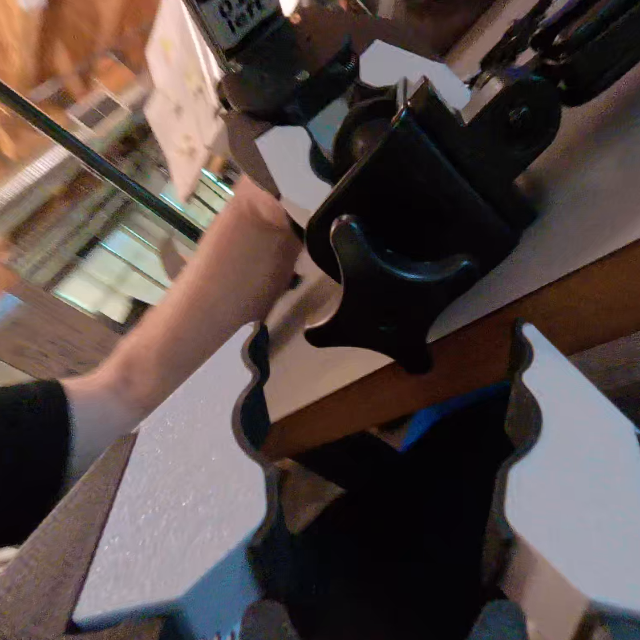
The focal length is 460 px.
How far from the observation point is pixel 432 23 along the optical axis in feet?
2.061

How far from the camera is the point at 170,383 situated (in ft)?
1.383

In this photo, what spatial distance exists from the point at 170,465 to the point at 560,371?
85mm

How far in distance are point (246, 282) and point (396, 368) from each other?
0.749ft

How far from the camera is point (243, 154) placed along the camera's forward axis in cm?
24.8

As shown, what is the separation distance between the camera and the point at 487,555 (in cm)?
7.3

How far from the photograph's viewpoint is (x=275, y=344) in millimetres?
396

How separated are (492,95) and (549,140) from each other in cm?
2.3

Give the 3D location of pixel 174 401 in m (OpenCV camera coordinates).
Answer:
(-0.029, 0.018, 0.101)

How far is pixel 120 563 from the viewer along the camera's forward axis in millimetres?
67

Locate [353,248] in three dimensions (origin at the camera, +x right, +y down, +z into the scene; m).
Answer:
(0.011, -0.019, 0.130)

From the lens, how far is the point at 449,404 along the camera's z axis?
406 millimetres

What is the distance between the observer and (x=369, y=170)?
5.85 inches

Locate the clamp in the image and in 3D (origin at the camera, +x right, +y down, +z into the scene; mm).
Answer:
(421, 198), at (35, -39, 151)
